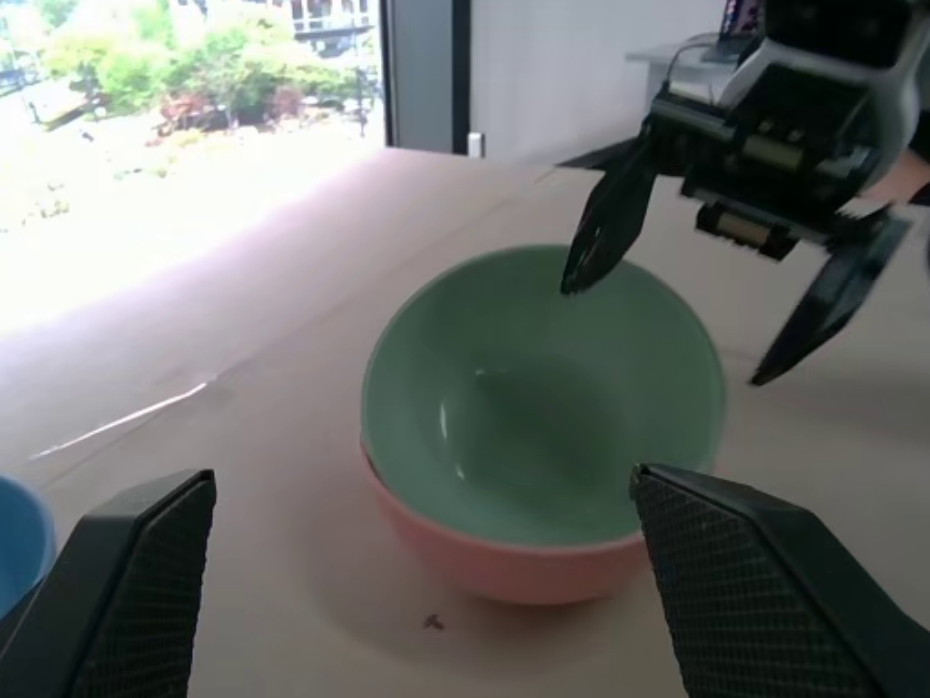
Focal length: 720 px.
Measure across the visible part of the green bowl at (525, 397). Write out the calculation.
True size ≈ 12.8 cm
Endpoints: (364, 397), (723, 397)
Size in the image = 723 − 364 = 359 px
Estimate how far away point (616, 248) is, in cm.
26.7
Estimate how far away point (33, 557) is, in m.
0.271
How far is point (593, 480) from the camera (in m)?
0.295
